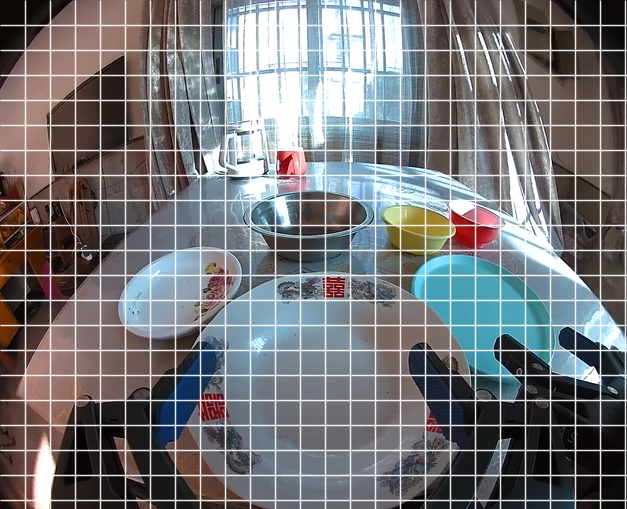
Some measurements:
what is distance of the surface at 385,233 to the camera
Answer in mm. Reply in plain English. It's roughly 377 millimeters from the lens.
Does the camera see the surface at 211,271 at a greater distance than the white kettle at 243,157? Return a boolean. false
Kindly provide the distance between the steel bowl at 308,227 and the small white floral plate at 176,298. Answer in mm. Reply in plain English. Looks like 227 millimeters.
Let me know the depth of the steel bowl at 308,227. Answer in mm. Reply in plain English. 383 millimeters from the camera.
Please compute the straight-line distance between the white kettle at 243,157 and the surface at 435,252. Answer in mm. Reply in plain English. About 648 millimeters.
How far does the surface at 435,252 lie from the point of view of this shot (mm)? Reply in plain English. About 318 millimeters from the camera.
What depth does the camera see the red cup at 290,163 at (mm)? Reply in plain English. Roughly 632 millimeters from the viewpoint.
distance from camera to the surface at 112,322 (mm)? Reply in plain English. That's 217 millimeters.
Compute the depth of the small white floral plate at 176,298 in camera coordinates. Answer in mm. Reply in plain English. Roughly 248 millimeters from the viewpoint.
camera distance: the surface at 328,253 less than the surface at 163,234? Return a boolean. true
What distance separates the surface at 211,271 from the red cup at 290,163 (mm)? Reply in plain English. Close to 471 millimeters.
